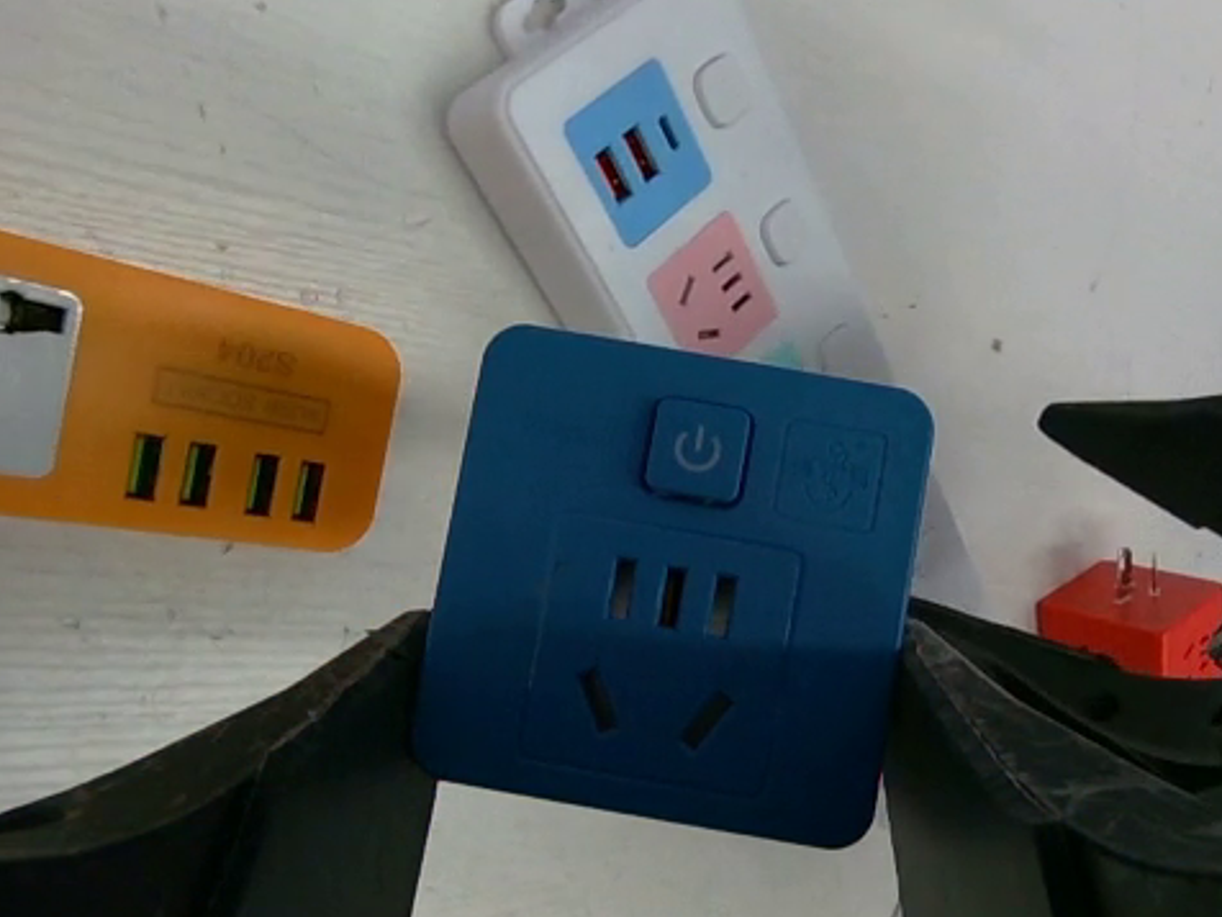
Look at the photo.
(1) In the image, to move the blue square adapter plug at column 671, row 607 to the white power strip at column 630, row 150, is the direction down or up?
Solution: up
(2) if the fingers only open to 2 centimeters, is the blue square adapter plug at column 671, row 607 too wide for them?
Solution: yes
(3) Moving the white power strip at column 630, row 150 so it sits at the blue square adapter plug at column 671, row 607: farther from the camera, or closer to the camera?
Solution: closer
